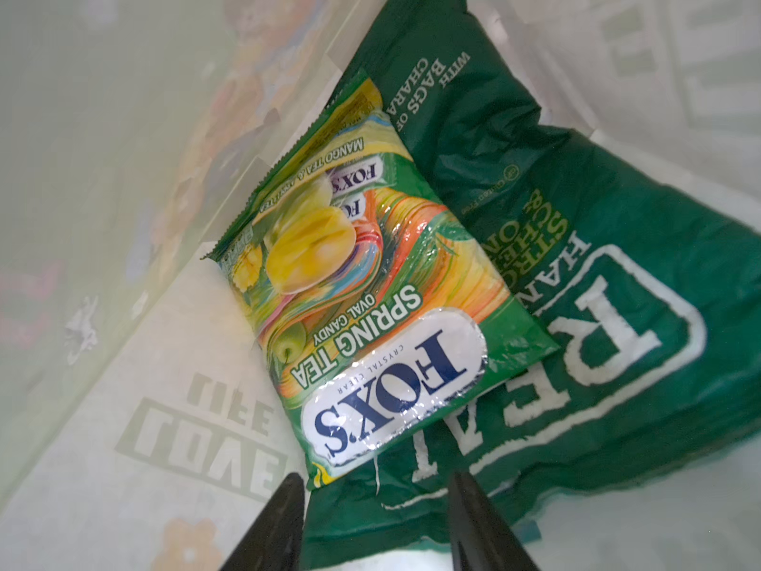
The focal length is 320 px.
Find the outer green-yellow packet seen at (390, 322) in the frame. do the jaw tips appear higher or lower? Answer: In the frame, the jaw tips appear lower than the outer green-yellow packet seen at (390, 322).
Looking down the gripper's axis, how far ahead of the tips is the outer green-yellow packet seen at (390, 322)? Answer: Approx. 6.2 centimeters.
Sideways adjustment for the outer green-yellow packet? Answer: Roughly 0.8 centimeters right for the outer green-yellow packet.
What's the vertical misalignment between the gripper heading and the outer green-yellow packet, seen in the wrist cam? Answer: I'd say 1.8 centimeters up.
